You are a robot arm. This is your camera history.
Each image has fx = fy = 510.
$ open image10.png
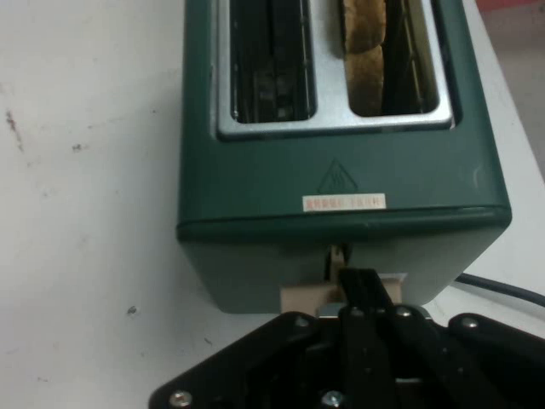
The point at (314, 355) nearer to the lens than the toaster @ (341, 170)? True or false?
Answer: True
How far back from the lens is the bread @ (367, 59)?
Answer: Approximately 21.2 cm
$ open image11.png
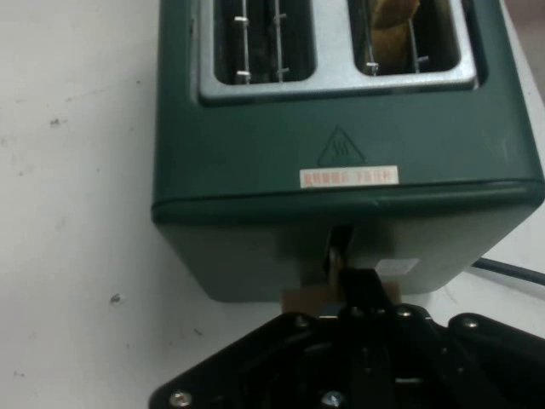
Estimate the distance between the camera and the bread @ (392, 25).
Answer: Approximately 19.4 cm
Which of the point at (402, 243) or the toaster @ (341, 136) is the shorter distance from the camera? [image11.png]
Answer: The toaster @ (341, 136)
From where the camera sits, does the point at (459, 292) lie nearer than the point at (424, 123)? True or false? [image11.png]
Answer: False
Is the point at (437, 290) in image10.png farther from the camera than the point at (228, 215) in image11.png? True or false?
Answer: True
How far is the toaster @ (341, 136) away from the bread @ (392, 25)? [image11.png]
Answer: Approximately 5.8 cm
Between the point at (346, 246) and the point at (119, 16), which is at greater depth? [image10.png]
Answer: The point at (119, 16)
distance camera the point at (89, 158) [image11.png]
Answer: Approximately 35.2 cm
